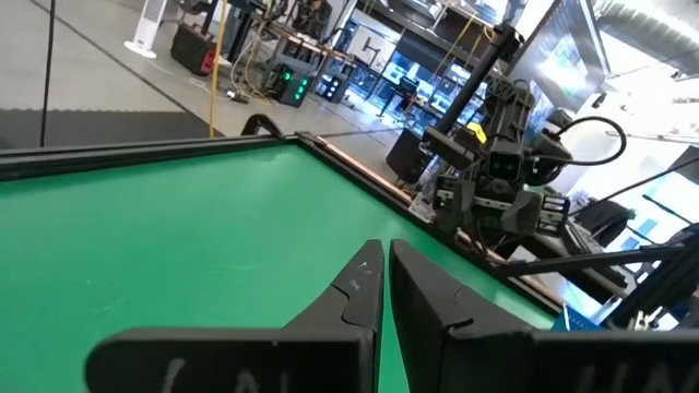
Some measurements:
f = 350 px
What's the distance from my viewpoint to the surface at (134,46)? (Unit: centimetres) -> I'd say 350.4 cm.
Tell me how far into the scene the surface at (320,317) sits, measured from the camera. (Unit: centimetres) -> Close to 6.2 cm.
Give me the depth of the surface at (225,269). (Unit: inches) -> The camera is 13.1 in from the surface at (225,269).
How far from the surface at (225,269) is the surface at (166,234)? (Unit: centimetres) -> About 6.4 cm apart.
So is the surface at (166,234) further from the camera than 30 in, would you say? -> no
